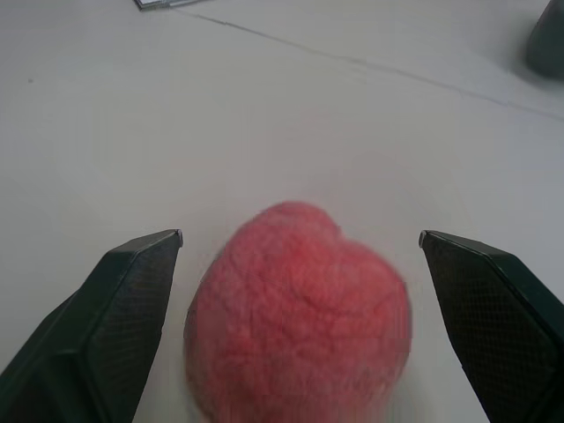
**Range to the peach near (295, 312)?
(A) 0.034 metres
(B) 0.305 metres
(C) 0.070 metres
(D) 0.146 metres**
(C)

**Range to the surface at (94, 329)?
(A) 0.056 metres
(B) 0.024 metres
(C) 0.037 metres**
(A)

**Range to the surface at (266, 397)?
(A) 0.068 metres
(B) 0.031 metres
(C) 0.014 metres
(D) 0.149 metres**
(A)

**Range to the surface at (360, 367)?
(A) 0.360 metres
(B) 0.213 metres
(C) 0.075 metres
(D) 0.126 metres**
(C)

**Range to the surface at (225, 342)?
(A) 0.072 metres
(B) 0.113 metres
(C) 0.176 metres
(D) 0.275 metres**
(A)

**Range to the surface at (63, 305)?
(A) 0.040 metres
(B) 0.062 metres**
(B)

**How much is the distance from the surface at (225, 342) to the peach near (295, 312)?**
0.016 metres.

